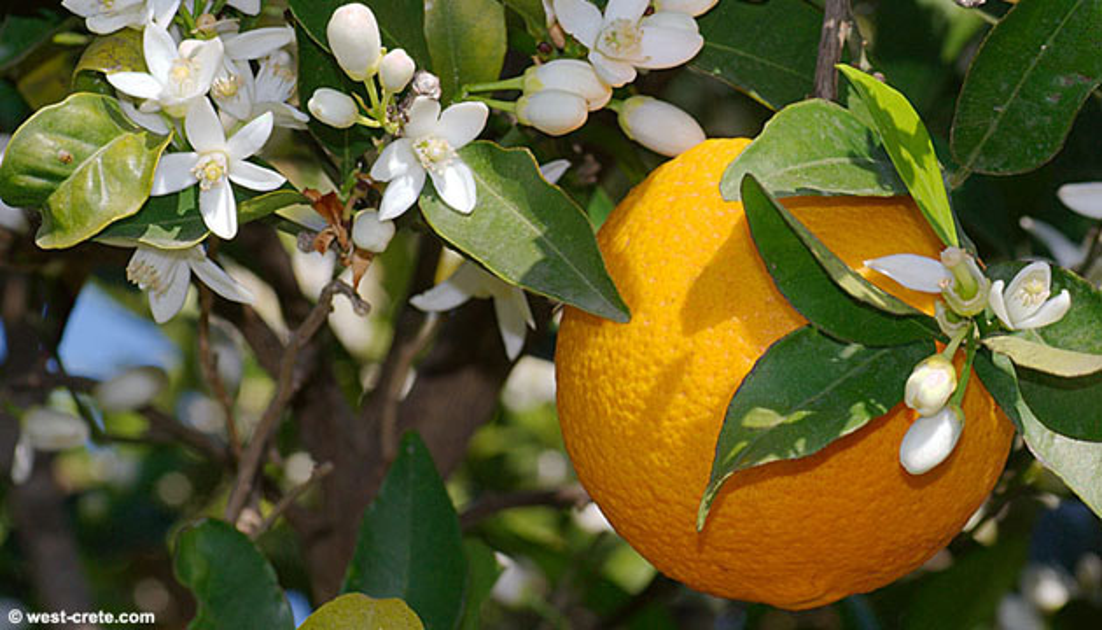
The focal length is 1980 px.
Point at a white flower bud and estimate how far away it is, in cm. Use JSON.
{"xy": [569, 81], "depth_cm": 35.2}
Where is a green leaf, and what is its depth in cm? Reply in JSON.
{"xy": [805, 401], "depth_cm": 31.3}
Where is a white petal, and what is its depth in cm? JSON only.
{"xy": [912, 272], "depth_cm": 32.0}
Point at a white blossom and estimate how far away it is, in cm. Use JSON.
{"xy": [431, 156], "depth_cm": 34.3}
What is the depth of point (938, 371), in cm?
30.8
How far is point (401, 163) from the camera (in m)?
0.35
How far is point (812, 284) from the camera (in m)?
0.32
